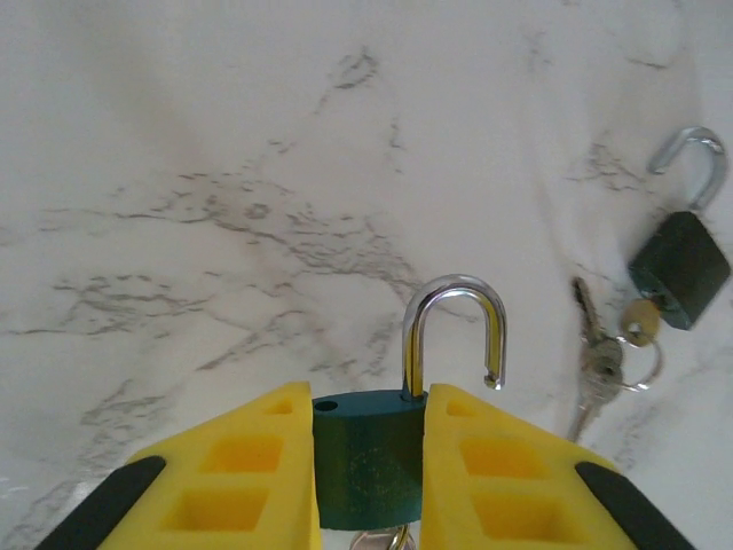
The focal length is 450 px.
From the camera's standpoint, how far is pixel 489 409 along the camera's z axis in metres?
0.081

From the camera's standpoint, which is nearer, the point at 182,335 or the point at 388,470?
the point at 388,470

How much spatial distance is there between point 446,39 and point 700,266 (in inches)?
4.51

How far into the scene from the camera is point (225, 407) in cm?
11.4

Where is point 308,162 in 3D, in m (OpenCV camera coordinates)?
(-0.014, -0.028, 0.114)

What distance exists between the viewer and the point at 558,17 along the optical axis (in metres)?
0.135

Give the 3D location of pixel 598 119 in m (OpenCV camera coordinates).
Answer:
(0.076, -0.050, 0.145)

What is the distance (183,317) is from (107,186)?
0.112ft

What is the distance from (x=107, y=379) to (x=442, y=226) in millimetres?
94

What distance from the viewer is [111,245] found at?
101 mm

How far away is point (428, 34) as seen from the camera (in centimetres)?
12.1

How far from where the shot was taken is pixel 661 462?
6.89 inches

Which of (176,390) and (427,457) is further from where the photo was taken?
(176,390)

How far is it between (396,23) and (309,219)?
5.7cm

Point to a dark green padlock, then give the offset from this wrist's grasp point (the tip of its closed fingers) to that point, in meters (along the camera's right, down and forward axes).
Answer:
[367, 460], offset (-0.001, 0.005, -0.012)

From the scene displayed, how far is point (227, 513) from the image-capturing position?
0.059 metres

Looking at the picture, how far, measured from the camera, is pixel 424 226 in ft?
0.417

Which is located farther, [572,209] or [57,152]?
[572,209]
